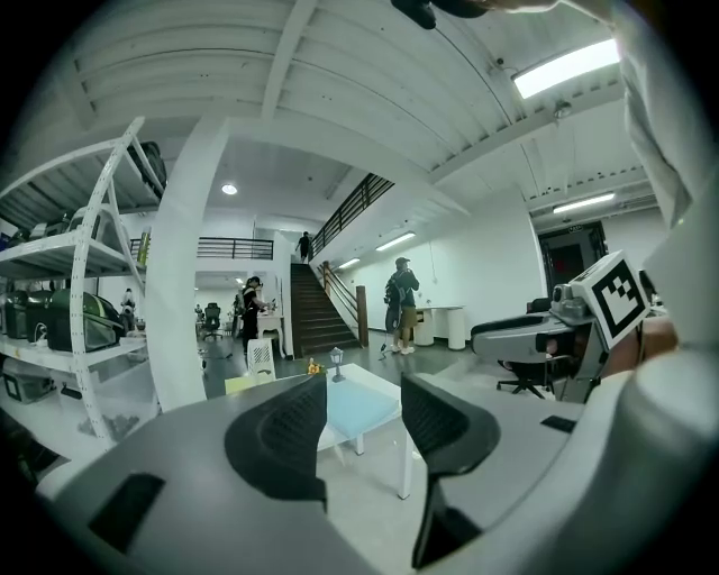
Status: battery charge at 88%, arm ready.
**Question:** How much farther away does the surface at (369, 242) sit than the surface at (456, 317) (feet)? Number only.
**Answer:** 6.0

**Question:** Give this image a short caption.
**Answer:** Gripper view of a bright workshop

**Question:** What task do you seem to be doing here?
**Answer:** My open gripper is facing a small white table with a few items on it, perhaps to pick one up, but the exact task isn't clear.

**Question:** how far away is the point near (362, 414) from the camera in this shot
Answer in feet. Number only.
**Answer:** 1.8

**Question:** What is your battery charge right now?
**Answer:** My battery charge is at 88%.

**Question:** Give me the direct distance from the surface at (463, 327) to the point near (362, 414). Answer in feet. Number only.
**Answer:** 8.6

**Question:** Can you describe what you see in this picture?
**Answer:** A fisheye view past two dark gripper fingers shows a white table with a small lantern-shaped object on it, in a large white room with shelves, a staircase and several people.

